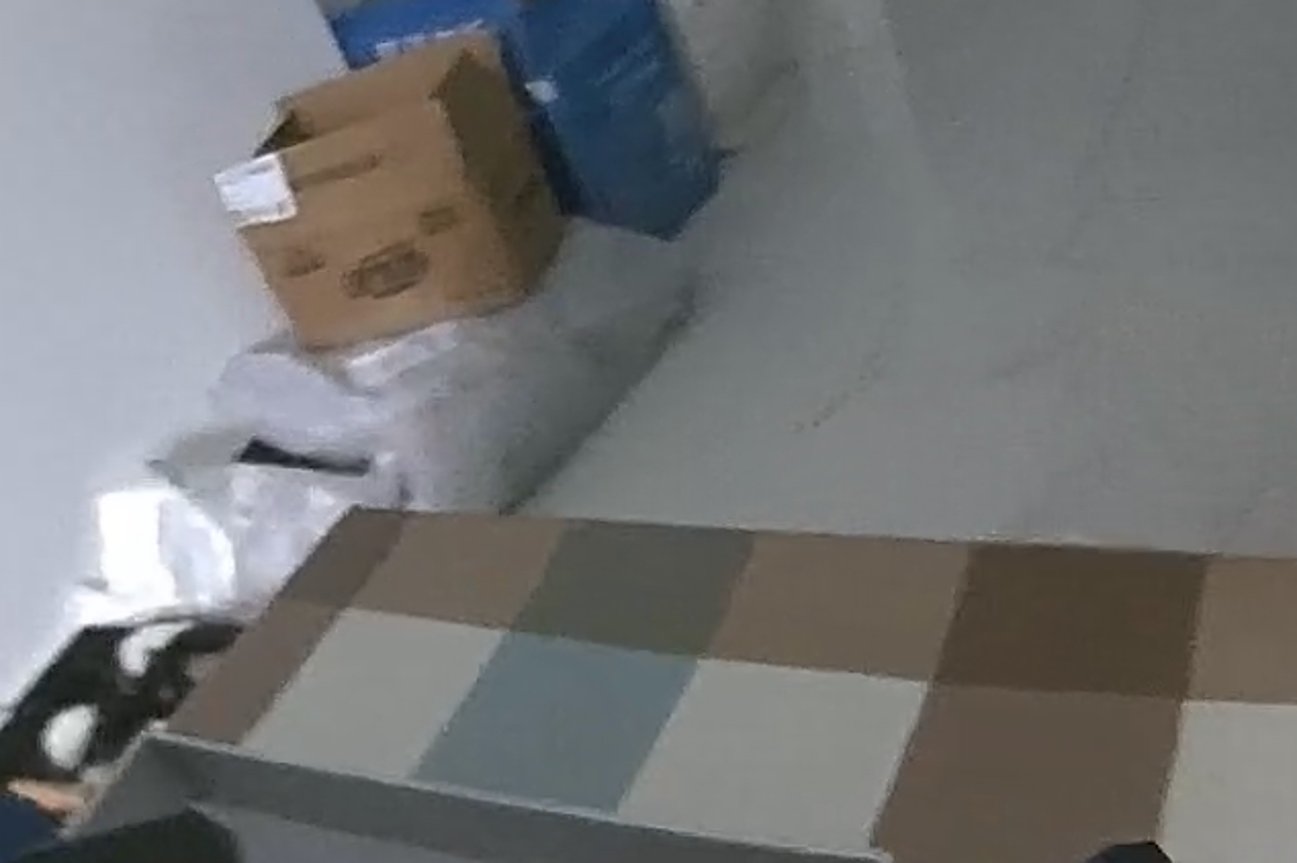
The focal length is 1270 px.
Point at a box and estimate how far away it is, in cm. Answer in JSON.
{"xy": [401, 201], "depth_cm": 114.4}
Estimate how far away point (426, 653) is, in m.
0.370
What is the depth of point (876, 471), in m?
1.017
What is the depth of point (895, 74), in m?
1.616
